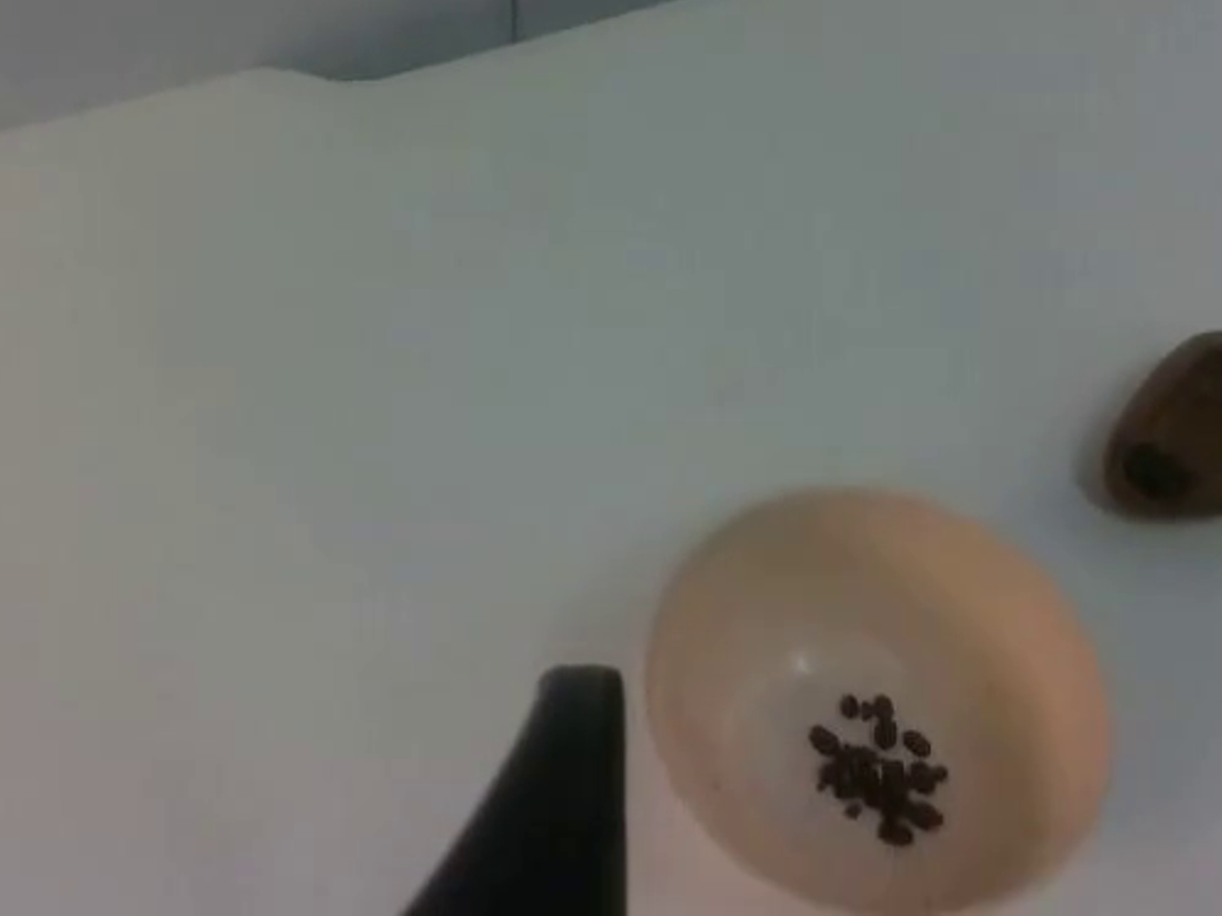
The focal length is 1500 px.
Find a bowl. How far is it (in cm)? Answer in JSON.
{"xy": [836, 596], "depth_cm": 53.0}
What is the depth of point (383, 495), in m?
0.573
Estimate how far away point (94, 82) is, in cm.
67.0
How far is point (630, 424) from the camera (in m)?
0.598
